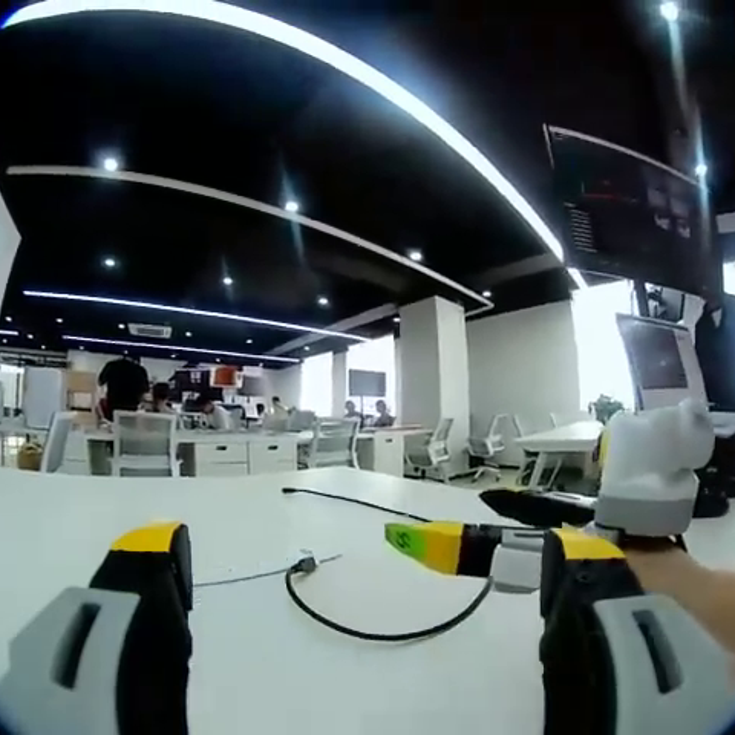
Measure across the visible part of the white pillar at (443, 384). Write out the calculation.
Physical size ~ 99.9 cm
Opposite edges: (401, 386), (467, 384)
Apparent size = sqrt((467 - 401)**2 + (386 - 384)**2) = 66 px
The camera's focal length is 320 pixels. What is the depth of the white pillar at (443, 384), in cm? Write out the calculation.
Distance = focal length * physical size / apparent size = 320 * 99.9 / 66 = 484.4 cm
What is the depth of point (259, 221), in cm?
309.0
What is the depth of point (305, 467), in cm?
269.7
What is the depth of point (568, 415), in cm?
421.7
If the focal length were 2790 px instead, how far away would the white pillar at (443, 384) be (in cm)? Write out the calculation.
Distance = focal length * physical size / apparent size = 2790 * 99.9 / 66 = 4223.0 cm
